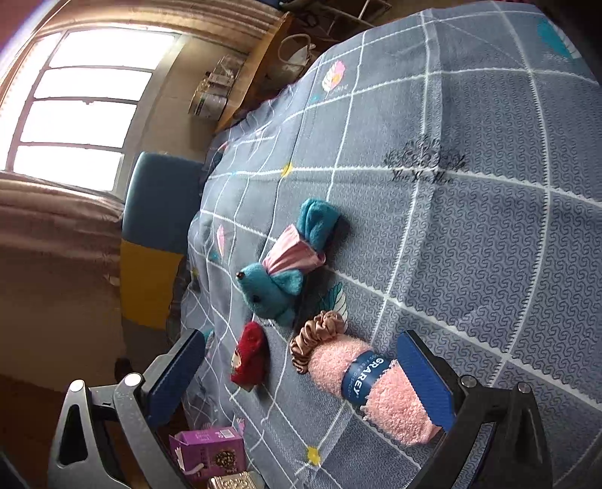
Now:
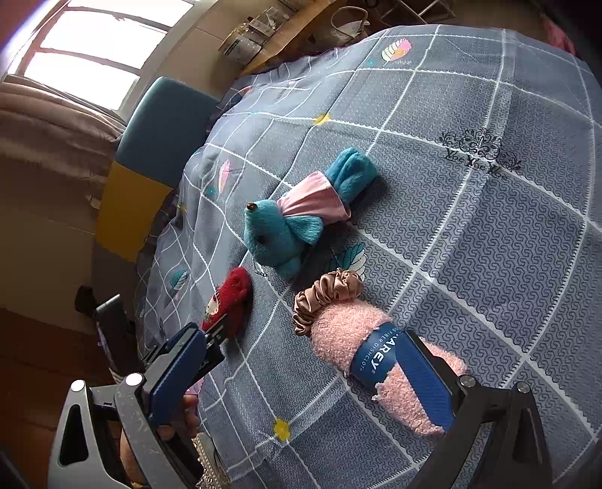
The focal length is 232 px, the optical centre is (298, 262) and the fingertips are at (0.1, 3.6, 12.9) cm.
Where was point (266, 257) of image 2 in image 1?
[264, 312]
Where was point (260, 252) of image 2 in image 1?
[258, 310]
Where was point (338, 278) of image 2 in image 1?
[318, 322]
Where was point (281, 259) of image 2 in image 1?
[277, 311]
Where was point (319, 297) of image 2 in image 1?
[306, 342]
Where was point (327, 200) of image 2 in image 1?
[301, 253]
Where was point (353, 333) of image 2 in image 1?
[336, 367]
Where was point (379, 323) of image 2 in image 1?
[357, 354]
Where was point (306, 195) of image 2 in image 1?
[282, 253]
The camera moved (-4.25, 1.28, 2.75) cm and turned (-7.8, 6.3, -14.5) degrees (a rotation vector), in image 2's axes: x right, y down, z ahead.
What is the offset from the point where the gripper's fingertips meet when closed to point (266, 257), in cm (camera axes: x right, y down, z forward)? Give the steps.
In image 1: (264, 312)
Lens distortion: small
Without the rotation = (264, 312) rotated by (7.8, -6.3, 14.5) degrees = (231, 267)
Shift in x = 231 − 266 = -35 px
Pixels from centre = 231 − 298 = -67 px
Depth = (focal length × move right − pixels from centre × move ahead) ÷ shift = (232 × (-4.25) − (-67) × 2.75) ÷ (-35) = (-986 − (-184.25)) ÷ (-35) = -801.75 ÷ (-35) = 22.9 cm
Right of the camera = (x − centre x) × depth ÷ focal length = (266 − 298) × 22.9 ÷ 232 = -3.2 cm
Down from the camera = (y − centre y) × depth ÷ focal length = (257 − 262) × 22.9 ÷ 232 = -0.5 cm
Offset = (right, down, depth) − fingertips = (-3.2, -0.5, 22.9) − (0.1, 3.6, 12.9) = (-3.3, -4.1, 10.0) cm
Would closing now pinch that exact spot? no
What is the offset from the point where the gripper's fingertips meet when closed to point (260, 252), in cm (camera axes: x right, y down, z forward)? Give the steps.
In image 1: (258, 310)
Lens distortion: small
Without the rotation = (258, 310) rotated by (7.8, -6.3, 14.5) degrees = (225, 264)
Shift in x = 225 − 260 = -35 px
Pixels from centre = 225 − 298 = -73 px
Depth = (focal length × move right − pixels from centre × move ahead) ÷ shift = (232 × (-4.25) − (-73) × 2.75) ÷ (-35) = (-986 − (-200.75)) ÷ (-35) = -785.25 ÷ (-35) = 22.4 cm
Right of the camera = (x − centre x) × depth ÷ focal length = (260 − 298) × 22.4 ÷ 232 = -3.7 cm
Down from the camera = (y − centre y) × depth ÷ focal length = (252 − 262) × 22.4 ÷ 232 = -1.0 cm
Offset = (right, down, depth) − fingertips = (-3.7, -1.0, 22.4) − (0.1, 3.6, 12.9) = (-3.8, -4.6, 9.5) cm
Would closing now pinch that exact spot? no
